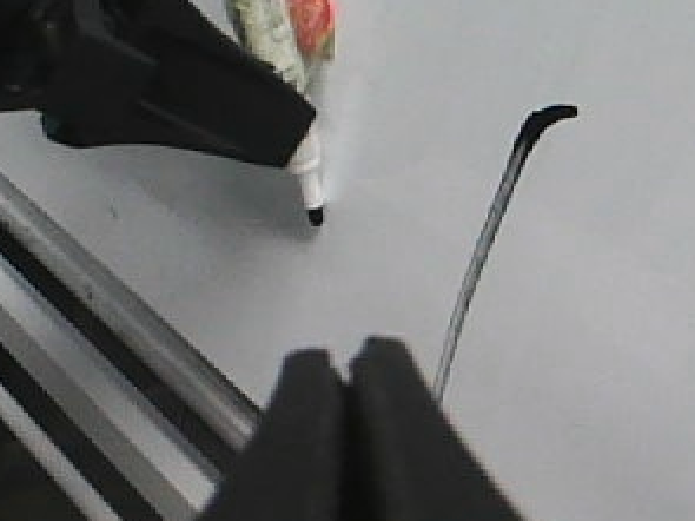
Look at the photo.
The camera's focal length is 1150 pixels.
Pixel (630,269) is at a depth of 286 mm.
From the viewpoint of this photo, pixel (356,69) is 337 mm away.
Pixel (361,465) and pixel (274,262) differ in depth, and the closer of them is pixel (361,465).
Of the pair pixel (345,208) and pixel (100,152), the one farther out is pixel (100,152).
Pixel (408,15) has a depth from the camera of 318 mm.
Measured in 3D, the distance from pixel (274,262) to pixel (361,465) is 292 mm.
The 3D distance between pixel (356,69) and pixel (630,269) comes to 102 mm.
